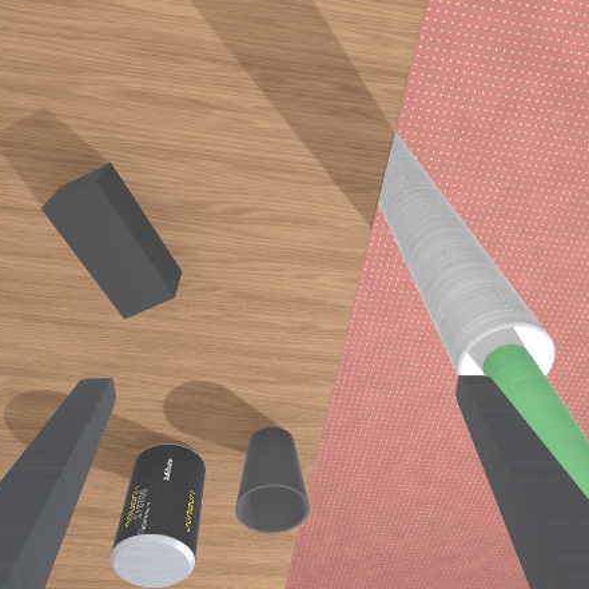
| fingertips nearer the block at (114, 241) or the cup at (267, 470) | the block |
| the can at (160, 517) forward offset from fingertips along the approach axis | 24.6 cm |
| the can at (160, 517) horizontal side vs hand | left |
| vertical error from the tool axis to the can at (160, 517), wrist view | 33.3 cm down |
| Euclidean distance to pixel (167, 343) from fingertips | 40.0 cm |
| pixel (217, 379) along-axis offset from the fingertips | 33.1 cm |
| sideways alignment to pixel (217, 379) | 6.6 cm to the left |
